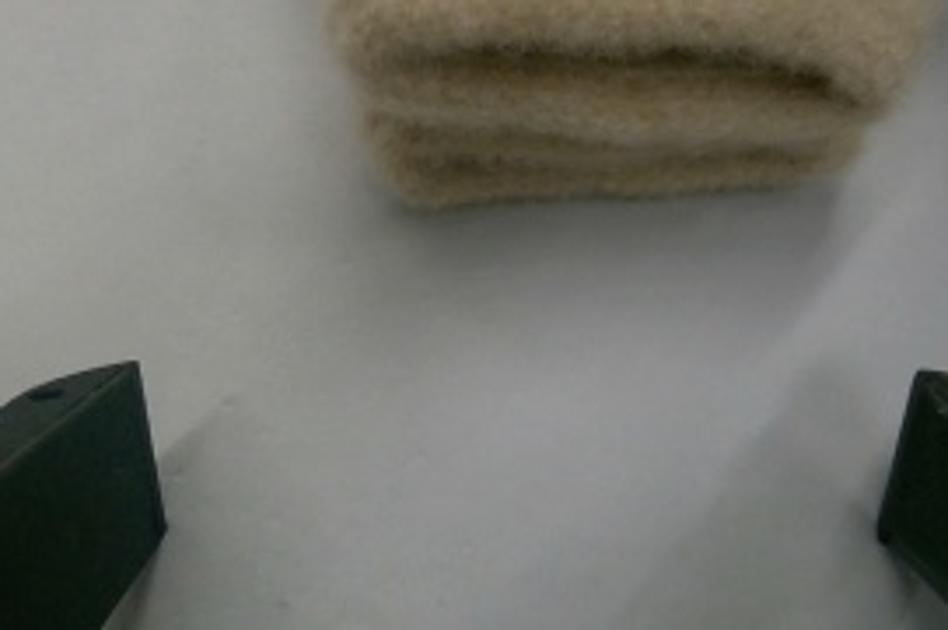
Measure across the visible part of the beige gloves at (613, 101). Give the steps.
Actual size ≈ 6.5 cm
Endpoints: (365, 101), (886, 101)
Apparent size = 886 − 365 = 521 px
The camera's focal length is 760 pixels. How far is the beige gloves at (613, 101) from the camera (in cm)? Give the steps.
Depth = focal length × actual size / apparent size = 760 × 6.5 / 521 = 9.5 cm
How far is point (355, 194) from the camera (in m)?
0.117
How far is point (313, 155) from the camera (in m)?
0.120
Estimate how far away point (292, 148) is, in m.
0.120
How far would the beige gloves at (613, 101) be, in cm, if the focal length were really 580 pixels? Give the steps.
Depth = focal length × actual size / apparent size = 580 × 6.5 / 521 = 7.2 cm
